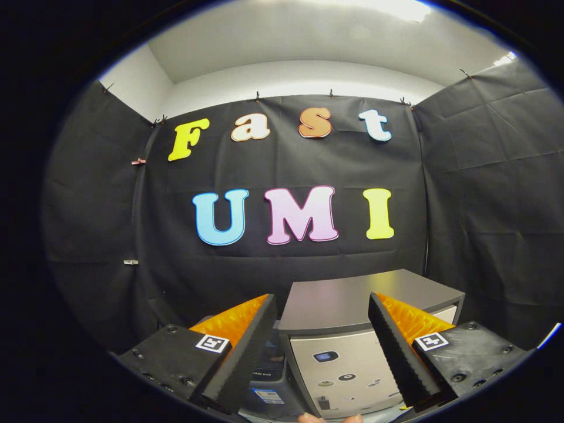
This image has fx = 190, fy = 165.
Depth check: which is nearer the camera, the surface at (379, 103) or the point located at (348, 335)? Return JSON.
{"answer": "point located at (348, 335)"}
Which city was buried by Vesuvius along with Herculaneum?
Pompeii was buried along with Herculaneum when Vesuvius erupted in AD 79.
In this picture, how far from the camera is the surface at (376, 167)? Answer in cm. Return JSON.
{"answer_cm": 95}
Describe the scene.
A wide, round fisheye view shows a space lined with black cloth, with colourful letters fixed to the back. Two black gripper jaws with orange parts reach in from the lower corners. Between them is a grey-topped, box-like cabinet with a pale front.
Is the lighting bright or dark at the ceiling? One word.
Bright
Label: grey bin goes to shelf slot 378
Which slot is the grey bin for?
The grey bin goes to shelf slot 378.
